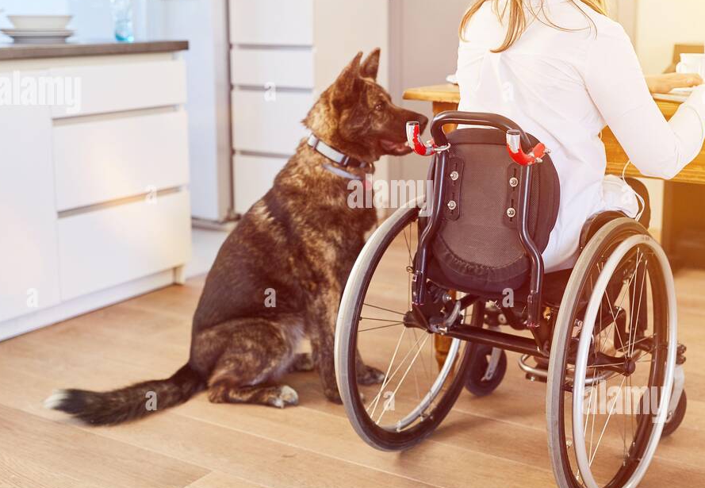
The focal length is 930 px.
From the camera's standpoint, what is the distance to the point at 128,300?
11.7 feet

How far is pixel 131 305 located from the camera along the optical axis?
3.49m

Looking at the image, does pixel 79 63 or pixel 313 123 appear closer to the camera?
pixel 313 123

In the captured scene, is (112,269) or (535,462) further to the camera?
(112,269)

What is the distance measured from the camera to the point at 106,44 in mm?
3248

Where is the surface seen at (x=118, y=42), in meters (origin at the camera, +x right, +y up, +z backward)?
(-0.83, 0.71, -3.31)

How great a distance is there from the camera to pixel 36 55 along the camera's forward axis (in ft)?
9.90

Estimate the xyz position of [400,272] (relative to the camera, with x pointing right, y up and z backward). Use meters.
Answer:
(0.20, -0.12, -3.86)

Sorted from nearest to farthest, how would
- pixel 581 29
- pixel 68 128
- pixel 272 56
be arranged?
pixel 581 29 < pixel 68 128 < pixel 272 56

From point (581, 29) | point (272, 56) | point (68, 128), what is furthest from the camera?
point (272, 56)

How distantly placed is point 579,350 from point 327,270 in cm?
97

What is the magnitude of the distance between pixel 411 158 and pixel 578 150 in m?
3.11

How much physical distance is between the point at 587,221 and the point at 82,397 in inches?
51.5

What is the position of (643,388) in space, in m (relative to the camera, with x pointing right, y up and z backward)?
(0.70, -0.35, -2.20)

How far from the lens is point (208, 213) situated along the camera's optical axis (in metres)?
4.66

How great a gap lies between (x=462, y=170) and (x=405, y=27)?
3096 mm

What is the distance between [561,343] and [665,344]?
0.50 m

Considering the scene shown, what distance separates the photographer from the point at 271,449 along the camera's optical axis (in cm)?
231

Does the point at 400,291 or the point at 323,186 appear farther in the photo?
the point at 400,291

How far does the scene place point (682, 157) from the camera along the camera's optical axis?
186 cm

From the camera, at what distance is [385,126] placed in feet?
8.22

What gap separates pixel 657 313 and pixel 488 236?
1.63 feet

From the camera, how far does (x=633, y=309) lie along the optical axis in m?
2.02
